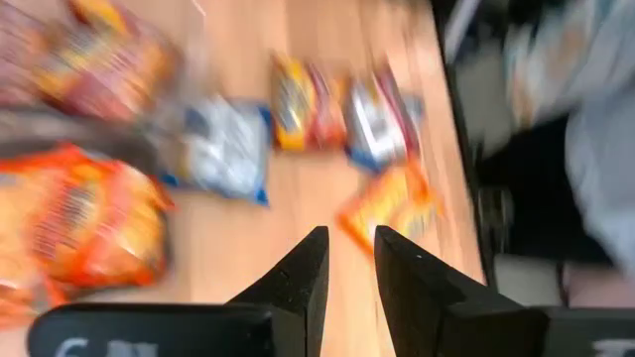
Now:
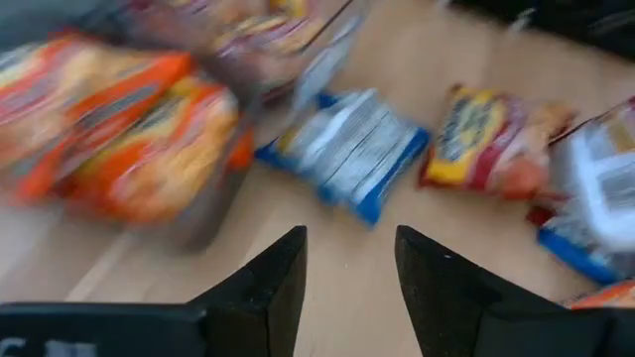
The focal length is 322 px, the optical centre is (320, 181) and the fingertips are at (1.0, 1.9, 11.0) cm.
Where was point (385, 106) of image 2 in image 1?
[240, 112]
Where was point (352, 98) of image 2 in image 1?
[217, 119]
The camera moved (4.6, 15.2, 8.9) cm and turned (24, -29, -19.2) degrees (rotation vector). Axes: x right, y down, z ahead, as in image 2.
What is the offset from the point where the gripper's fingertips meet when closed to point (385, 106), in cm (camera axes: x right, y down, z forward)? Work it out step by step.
In image 1: (240, 112)
Lens distortion: small
Without the rotation = (240, 112) rotated by (-24, 29, 19.2) degrees = (410, 255)
Shift in y = 255 - 106 = 149 px
Pixels from centre = 255 - 181 = 74 px
Depth = (focal length * move down - pixels from centre * move ahead) / shift = (322 * 15.2 - 74 * 8.9) / 149 = (4894.4 - 658.6) / 149 = 4235.8 / 149 = 28.4 cm
Right of the camera = (x - centre x) * depth / focal length = (385 - 320) * 28.4 / 322 = 5.7 cm
Down from the camera = (y - centre y) * depth / focal length = (106 - 181) * 28.4 / 322 = -6.6 cm
From the fingertips = (right, down, depth) - fingertips = (5.7, -6.6, 28.4) - (1.0, 1.9, 11.0) = (4.7, -8.5, 17.4) cm
Between the fingers? no
